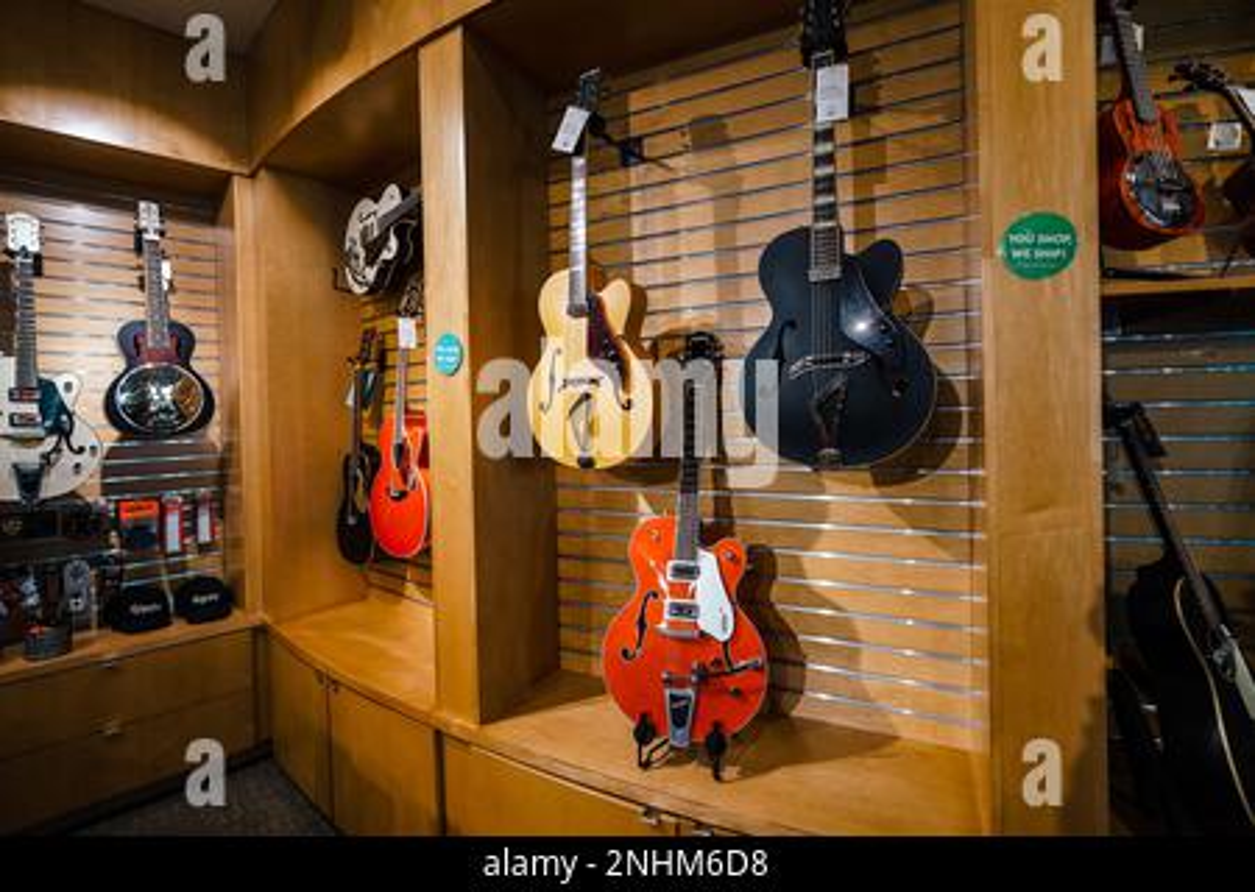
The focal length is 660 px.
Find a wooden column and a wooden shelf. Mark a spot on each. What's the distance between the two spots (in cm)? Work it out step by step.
Wooden column: at (486, 324), depth ≈ 189.6 cm
Wooden shelf: at (754, 773), depth ≈ 161.1 cm
Gap in the image plane ≈ 134.7 cm
Depth gap = 189.6 - 161.1 = 28.5 cm
Distance = sqrt(gap in the image plane^2 + depth gap^2) = sqrt(134.7^2 + 28.5^2) = 137.7 cm
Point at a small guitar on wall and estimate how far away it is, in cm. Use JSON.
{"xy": [587, 349], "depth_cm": 180.1}
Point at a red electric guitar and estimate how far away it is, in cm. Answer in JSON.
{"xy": [687, 620], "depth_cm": 163.2}
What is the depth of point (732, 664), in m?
1.619
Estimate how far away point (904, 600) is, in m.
1.727
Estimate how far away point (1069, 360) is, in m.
1.247
